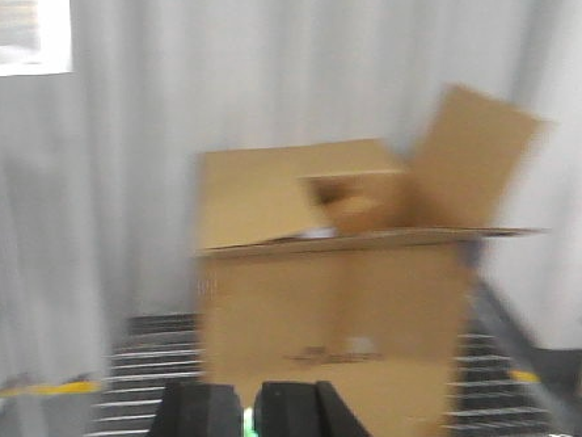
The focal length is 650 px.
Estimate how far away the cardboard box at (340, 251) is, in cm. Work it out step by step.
Real span ≈ 47.7 cm
Edge pixels: (199, 230), (473, 272)
Apparent span = √((473 − 199)² + (272 − 230)²) = 277 px
Depth = focal length × real span / apparent span = 650 × 47.7 / 277 = 111.9 cm
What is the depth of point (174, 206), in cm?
172.0
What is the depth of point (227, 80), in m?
1.57
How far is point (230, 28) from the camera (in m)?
1.52
